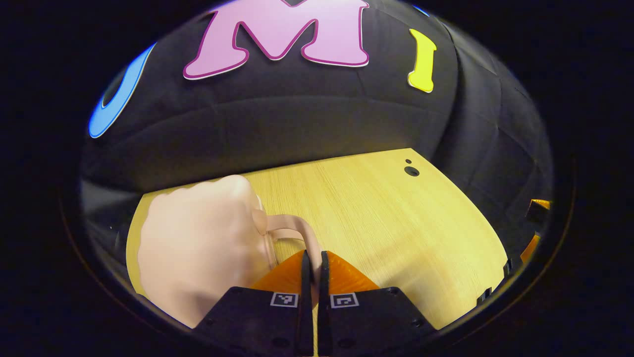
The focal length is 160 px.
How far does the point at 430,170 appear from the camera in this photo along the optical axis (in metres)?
0.498

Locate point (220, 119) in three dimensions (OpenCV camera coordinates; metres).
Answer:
(-0.199, -0.140, 0.251)

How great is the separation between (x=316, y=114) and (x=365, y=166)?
247 mm

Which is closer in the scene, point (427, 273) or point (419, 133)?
point (427, 273)

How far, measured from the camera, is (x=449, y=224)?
321 millimetres

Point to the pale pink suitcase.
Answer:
[197,248]

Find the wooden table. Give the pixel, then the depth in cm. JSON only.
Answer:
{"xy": [386, 223], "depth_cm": 33.7}

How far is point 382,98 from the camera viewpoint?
35.3 cm

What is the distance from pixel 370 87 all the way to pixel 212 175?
49.3 centimetres

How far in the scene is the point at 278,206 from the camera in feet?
1.215

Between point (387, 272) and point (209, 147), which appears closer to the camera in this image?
point (387, 272)

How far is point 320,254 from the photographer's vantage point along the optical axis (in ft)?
0.403

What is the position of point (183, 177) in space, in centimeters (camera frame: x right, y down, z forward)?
(-39.1, -1.5, 33.3)

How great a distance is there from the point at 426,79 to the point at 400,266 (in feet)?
2.007

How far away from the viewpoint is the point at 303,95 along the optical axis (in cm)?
28.5

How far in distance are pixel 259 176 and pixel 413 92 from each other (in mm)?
562

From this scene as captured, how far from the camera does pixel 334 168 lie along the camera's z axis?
18.84 inches

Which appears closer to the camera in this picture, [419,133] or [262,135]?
[262,135]

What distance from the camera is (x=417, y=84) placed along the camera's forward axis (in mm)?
337
